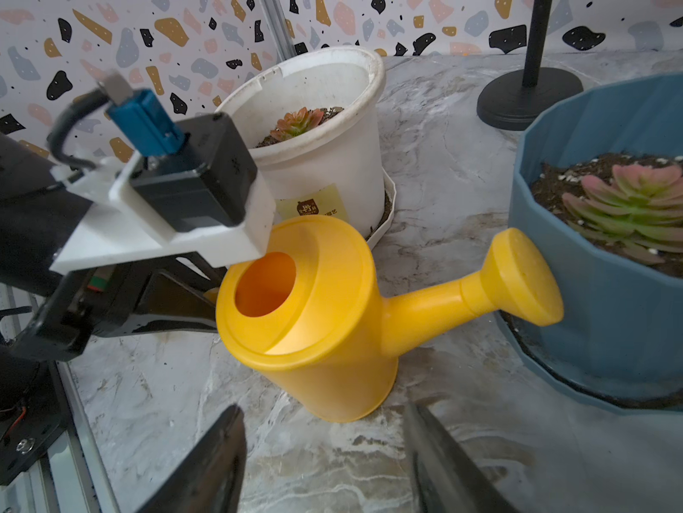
In this photo, of the blue-grey pot near (614,320) and the point at (591,55), the more distant one is the point at (591,55).
From where the picture was taken, the yellow can near (314,333) is about 140 mm away.
The image puts the point at (185,398) at a depth of 268 mm.
The direct distance between the blue-grey pot near (614,320) and the point at (185,398) works out to 319 mm.
With the point at (416,480) set to zero depth, the point at (591,115) sits at 95 mm.
